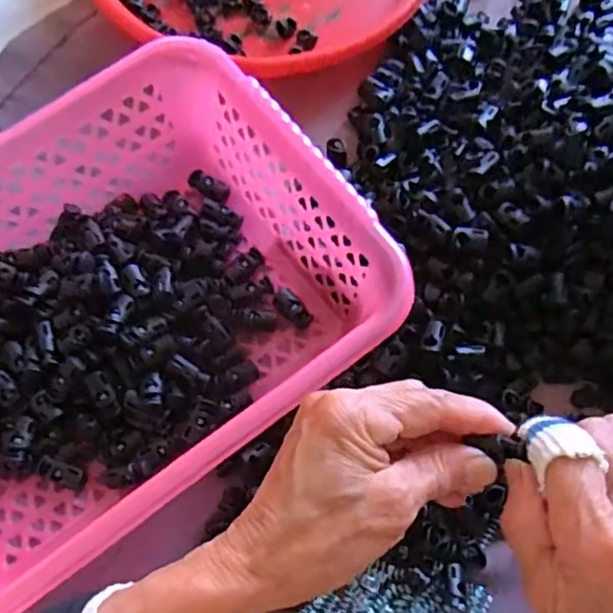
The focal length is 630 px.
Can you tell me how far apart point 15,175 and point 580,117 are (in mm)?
328

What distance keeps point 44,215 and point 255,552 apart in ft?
0.872

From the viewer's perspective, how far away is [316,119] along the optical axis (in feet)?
1.516

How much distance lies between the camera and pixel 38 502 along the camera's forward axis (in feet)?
1.169

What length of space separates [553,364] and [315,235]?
0.527 feet

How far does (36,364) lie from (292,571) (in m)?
0.215

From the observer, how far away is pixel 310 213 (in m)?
0.372

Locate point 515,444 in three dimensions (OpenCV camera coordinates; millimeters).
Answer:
(85, 57, 254)

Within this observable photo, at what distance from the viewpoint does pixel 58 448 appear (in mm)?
359

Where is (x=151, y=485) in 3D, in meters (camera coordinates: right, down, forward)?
(-0.073, 0.085, 0.288)

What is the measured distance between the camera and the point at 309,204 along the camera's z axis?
0.366 m

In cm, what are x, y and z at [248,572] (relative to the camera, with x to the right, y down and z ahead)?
(-2.2, 9.9, 22.4)

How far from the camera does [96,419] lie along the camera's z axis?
14.14 inches

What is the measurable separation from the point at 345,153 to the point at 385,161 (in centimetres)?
3.1

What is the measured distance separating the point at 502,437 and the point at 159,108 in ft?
0.931

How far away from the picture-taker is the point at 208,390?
371 millimetres

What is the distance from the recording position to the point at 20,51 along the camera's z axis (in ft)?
1.531

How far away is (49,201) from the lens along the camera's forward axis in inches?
15.54
